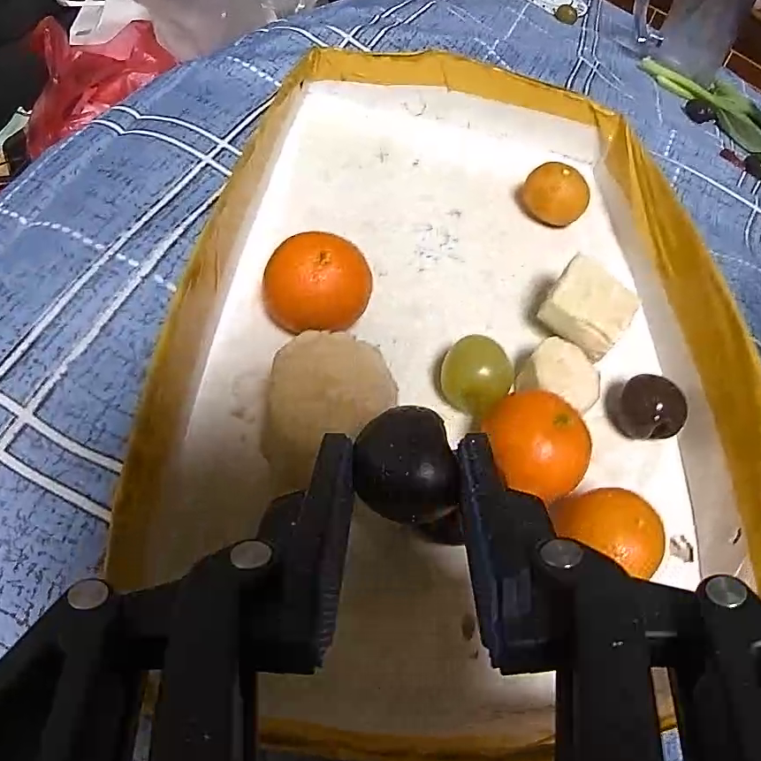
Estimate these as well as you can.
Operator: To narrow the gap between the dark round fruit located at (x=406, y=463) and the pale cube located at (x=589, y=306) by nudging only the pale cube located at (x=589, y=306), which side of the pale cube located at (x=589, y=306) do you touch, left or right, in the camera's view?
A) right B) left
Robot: A) right
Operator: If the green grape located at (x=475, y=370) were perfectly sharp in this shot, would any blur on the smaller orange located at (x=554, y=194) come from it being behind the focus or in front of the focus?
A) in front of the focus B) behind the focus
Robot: B) behind the focus
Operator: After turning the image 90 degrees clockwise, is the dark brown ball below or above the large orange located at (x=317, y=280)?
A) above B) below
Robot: B) below
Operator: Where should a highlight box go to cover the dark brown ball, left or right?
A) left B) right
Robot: B) right
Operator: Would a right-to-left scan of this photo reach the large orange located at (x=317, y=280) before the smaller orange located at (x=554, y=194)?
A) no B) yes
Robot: A) no
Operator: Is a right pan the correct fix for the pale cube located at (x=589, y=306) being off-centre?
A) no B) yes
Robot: B) yes
